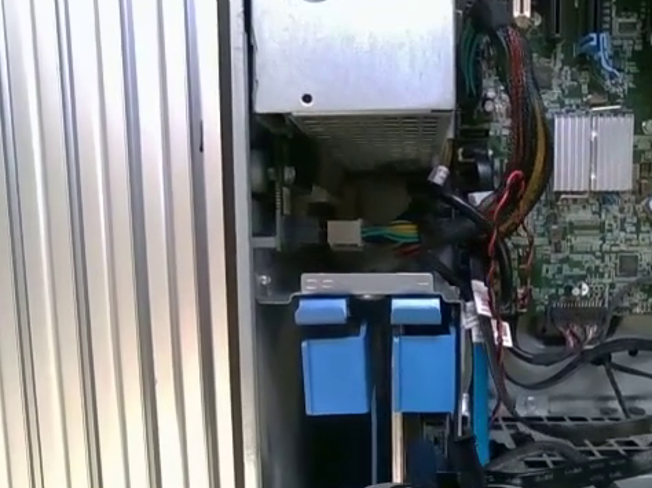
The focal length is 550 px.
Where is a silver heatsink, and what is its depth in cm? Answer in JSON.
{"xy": [593, 142], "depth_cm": 30.1}
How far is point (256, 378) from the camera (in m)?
0.179
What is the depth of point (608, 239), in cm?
31.0
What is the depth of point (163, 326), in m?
0.336
